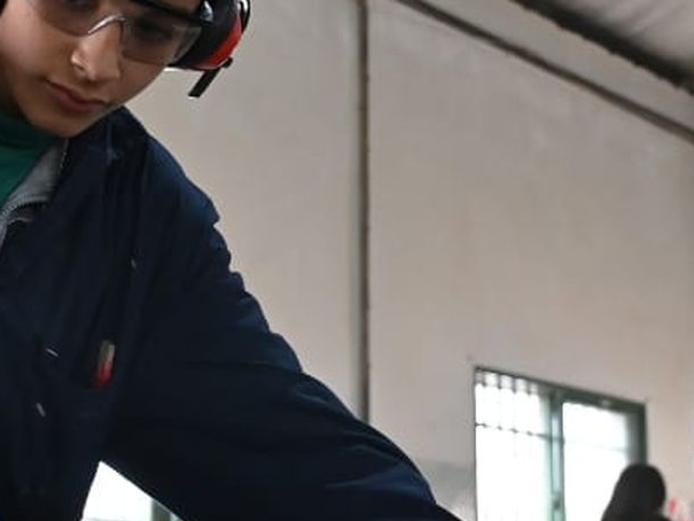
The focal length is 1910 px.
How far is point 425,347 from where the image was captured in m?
7.69

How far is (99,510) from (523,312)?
9.44ft

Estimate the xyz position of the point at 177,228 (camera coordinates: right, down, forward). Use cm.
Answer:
(-16, -3, 180)

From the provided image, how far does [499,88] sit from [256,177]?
6.59ft

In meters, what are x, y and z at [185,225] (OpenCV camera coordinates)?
(-0.15, -0.03, 1.81)

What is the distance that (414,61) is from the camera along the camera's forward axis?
7.94m

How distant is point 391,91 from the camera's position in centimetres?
774

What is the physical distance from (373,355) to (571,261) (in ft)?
6.25

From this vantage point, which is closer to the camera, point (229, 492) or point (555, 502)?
point (229, 492)

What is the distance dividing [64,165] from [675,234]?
8.54 metres

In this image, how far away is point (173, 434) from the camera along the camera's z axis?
1.80 m

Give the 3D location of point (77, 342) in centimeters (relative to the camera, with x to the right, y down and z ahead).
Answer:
(-23, 7, 164)

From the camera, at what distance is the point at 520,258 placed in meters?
8.52

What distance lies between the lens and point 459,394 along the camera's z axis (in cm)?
788

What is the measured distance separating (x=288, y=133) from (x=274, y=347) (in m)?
5.27

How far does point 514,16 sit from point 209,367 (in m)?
7.09

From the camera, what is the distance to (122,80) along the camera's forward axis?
158cm

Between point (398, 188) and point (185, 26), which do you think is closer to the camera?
point (185, 26)

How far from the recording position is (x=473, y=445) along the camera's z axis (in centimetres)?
794

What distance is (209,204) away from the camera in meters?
1.93

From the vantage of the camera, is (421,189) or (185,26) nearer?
(185,26)
